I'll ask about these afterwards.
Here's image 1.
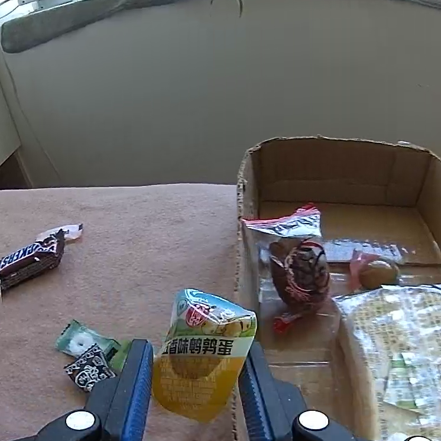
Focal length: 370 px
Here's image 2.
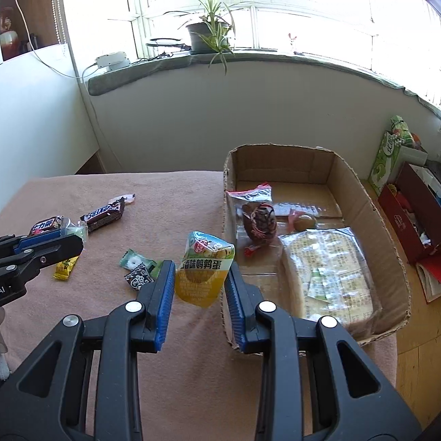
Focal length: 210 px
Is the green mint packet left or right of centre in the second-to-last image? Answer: left
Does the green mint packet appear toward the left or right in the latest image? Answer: left
